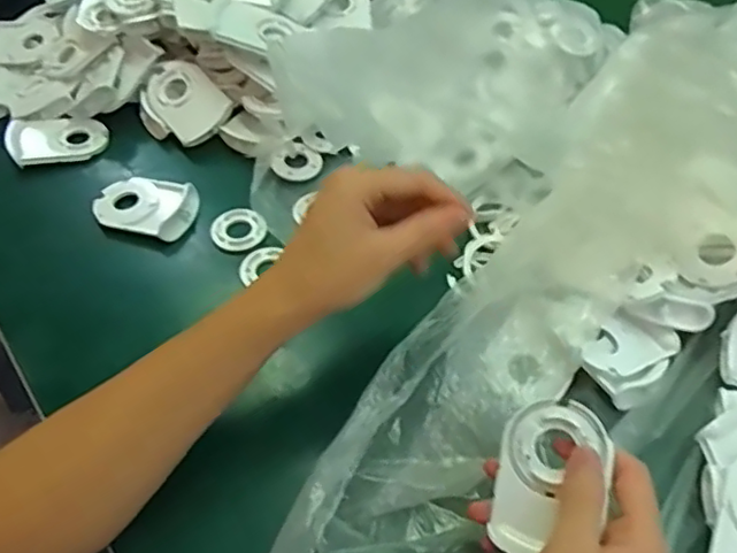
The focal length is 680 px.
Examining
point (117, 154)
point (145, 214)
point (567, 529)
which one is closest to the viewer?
point (567, 529)

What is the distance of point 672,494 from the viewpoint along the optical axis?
0.416 meters

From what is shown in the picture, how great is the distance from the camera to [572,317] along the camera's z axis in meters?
0.451

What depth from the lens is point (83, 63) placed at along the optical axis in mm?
658

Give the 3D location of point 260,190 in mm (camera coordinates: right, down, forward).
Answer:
(-91, -72, 571)

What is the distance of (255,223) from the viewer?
22.05 inches

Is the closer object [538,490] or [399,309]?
[538,490]

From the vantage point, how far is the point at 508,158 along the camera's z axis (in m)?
0.578

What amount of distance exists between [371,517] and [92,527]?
0.155 metres

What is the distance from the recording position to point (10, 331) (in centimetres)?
48.6

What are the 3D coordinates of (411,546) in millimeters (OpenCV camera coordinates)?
(24, 153, 391)

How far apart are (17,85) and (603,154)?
55.8 cm

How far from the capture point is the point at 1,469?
14.44 inches

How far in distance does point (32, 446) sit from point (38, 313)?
0.164m

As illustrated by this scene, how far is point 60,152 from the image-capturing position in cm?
61.5

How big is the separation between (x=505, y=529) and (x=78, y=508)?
0.228 metres

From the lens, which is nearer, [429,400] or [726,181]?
[429,400]

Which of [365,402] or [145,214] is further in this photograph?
[145,214]

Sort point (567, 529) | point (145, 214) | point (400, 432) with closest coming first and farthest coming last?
point (567, 529) → point (400, 432) → point (145, 214)

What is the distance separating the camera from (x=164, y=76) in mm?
635

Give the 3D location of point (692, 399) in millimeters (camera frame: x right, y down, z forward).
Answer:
(214, 81, 459)

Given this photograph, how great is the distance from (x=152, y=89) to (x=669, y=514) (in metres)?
0.544

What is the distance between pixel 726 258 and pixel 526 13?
1.001ft
